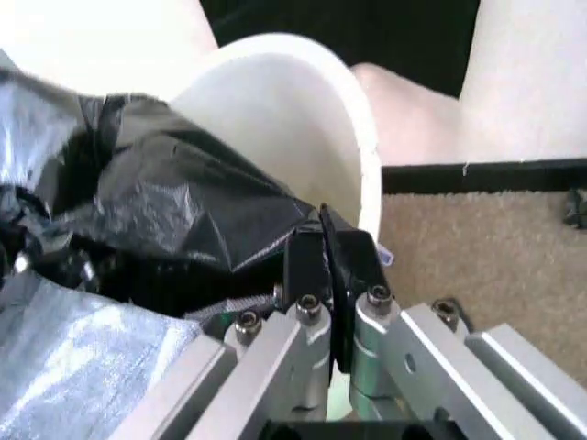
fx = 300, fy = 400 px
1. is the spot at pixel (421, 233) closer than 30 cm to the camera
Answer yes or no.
No.
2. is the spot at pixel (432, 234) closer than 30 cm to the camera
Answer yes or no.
No.
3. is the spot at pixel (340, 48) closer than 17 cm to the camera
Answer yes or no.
No.
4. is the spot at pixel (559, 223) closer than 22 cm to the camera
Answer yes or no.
No.
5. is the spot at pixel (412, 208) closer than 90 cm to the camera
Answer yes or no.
Yes.
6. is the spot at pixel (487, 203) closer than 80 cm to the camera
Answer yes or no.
Yes.
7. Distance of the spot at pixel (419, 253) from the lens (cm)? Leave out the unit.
50.0
